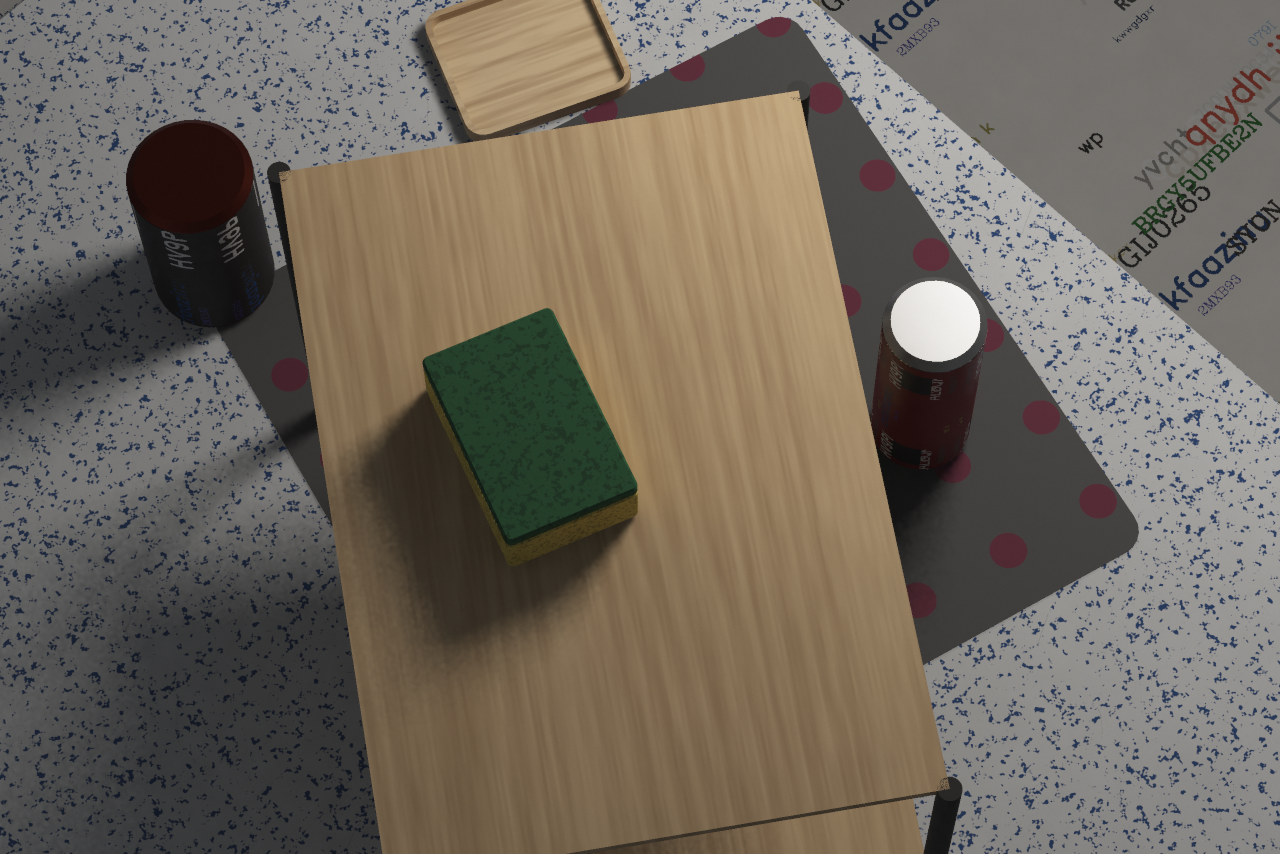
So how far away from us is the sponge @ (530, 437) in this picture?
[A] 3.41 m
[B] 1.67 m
B

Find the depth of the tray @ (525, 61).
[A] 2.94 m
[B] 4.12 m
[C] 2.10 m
C

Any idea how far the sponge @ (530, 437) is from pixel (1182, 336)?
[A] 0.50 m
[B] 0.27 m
A

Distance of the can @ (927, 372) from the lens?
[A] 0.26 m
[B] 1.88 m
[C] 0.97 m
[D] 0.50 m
B

